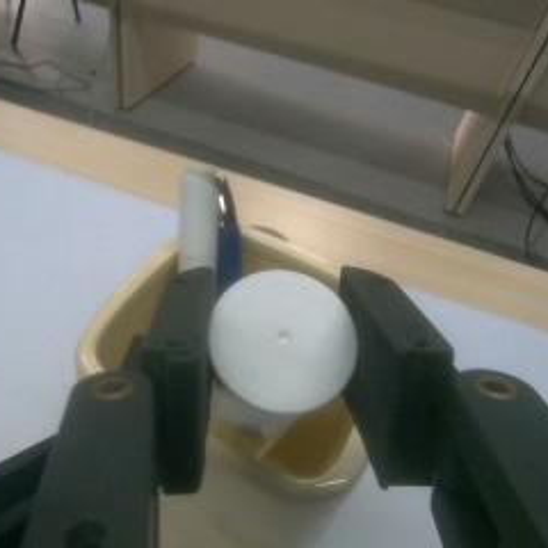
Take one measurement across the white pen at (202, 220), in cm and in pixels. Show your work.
Physical span ≈ 1.2 cm
Edges: (179, 220), (218, 220)
Apparent span = 218 - 179 = 39 px
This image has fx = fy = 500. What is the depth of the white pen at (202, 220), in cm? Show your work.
Depth = focal length × physical span / apparent span = 500 × 1.2 / 39 = 15.4 cm
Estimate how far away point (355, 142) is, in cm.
182.6
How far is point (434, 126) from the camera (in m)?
2.01
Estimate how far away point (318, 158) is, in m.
1.72
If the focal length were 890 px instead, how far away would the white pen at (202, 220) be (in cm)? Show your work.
Depth = focal length × physical span / apparent span = 890 × 1.2 / 39 = 27.4 cm
